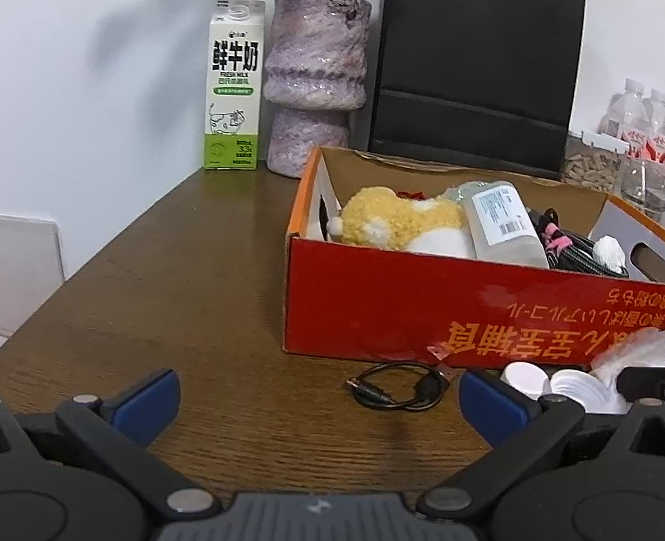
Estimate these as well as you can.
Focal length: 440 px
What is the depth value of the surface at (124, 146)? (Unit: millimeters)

671mm

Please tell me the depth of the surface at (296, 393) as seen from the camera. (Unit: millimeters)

220mm

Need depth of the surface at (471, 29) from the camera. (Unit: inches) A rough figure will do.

18in

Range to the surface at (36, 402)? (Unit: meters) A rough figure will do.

0.18m

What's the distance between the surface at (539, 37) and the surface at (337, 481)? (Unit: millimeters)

542mm

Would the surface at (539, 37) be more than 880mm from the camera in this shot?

No

